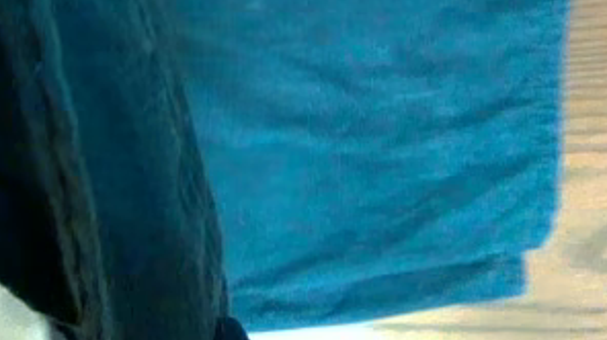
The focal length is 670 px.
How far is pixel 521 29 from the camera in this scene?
1.151 feet

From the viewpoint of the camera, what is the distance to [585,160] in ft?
1.246

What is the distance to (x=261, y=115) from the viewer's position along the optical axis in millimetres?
329

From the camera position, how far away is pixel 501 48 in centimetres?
35.1

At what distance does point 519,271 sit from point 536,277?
0.42 inches

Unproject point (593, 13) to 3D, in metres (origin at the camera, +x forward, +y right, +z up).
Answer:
(0.358, 0.142, 0.079)

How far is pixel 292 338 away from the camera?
367 millimetres

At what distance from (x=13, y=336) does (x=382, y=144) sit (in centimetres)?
21.3

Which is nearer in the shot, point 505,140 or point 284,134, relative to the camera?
point 284,134

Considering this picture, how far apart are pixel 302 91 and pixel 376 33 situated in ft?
0.149

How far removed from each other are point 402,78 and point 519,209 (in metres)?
0.098

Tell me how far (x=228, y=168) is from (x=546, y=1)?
0.178 m

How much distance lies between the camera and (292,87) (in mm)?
330

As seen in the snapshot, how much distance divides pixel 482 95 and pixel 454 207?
0.197ft

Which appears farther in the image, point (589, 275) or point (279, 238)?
point (589, 275)

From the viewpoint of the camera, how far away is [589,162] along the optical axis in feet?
1.249

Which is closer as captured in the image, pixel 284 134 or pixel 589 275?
pixel 284 134

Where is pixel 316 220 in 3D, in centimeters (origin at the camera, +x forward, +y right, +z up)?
(35.1, 0.5, -2.5)

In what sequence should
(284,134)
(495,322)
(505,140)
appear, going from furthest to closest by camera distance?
1. (495,322)
2. (505,140)
3. (284,134)

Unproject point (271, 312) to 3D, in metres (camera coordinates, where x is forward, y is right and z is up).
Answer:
(0.358, -0.018, -0.074)

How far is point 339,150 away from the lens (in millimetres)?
344

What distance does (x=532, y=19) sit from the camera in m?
0.351

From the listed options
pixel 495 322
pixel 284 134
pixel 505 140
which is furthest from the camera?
pixel 495 322
